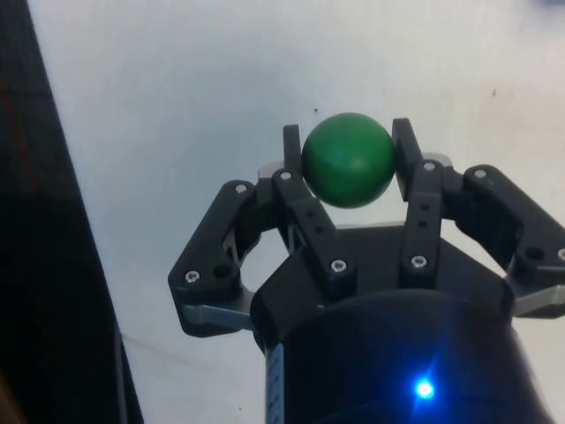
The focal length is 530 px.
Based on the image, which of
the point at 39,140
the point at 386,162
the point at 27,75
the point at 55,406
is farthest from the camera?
the point at 39,140

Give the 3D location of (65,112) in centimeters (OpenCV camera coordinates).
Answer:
(-15.8, -7.9, 39.0)

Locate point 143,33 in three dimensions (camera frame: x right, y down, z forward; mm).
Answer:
(-90, -120, 344)

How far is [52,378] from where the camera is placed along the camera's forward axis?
1161 millimetres

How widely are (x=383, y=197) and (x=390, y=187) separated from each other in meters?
0.011

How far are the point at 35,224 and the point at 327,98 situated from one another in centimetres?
134.8

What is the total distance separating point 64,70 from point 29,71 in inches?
40.43

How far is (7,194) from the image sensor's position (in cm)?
152.2

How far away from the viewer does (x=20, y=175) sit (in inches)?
58.10

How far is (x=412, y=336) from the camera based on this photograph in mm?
110

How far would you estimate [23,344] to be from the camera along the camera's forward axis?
1237mm

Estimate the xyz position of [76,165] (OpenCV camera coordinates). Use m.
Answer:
(-0.162, -0.044, 0.422)

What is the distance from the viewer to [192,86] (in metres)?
0.365

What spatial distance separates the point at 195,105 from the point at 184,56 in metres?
0.035

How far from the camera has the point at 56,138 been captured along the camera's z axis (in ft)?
4.527

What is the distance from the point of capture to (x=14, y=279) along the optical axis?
139.8 cm

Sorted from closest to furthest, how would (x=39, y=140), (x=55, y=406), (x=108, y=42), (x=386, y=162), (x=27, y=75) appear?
(x=386, y=162), (x=108, y=42), (x=55, y=406), (x=27, y=75), (x=39, y=140)

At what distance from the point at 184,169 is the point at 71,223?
47.33 inches

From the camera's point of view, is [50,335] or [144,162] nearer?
[144,162]

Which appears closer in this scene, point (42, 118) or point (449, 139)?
point (449, 139)

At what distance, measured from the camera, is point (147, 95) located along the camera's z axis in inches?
14.73

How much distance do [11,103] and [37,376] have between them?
0.655 meters
